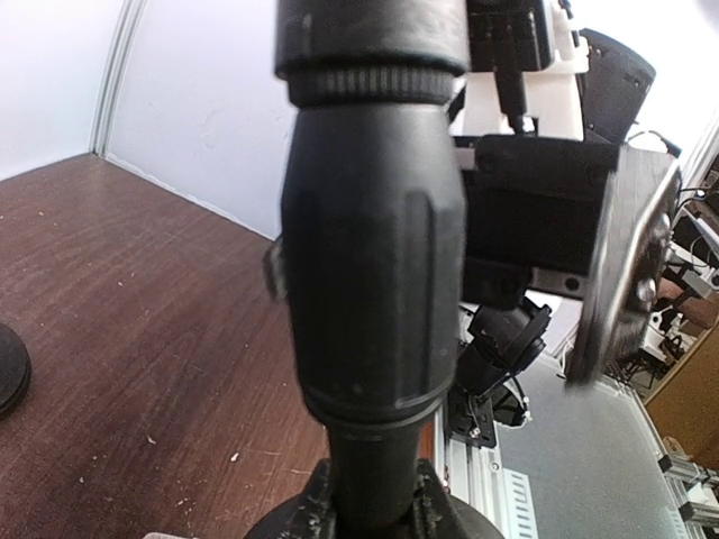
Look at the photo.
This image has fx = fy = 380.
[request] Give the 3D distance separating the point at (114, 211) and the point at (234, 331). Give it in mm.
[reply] approximately 277 millimeters
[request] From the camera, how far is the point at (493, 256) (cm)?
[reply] approximately 14.3 centimeters
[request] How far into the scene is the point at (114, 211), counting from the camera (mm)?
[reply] approximately 452 millimeters
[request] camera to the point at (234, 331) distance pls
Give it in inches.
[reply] approximately 15.2 inches
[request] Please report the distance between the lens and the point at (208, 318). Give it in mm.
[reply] approximately 386 millimeters
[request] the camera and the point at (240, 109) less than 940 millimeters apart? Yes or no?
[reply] yes
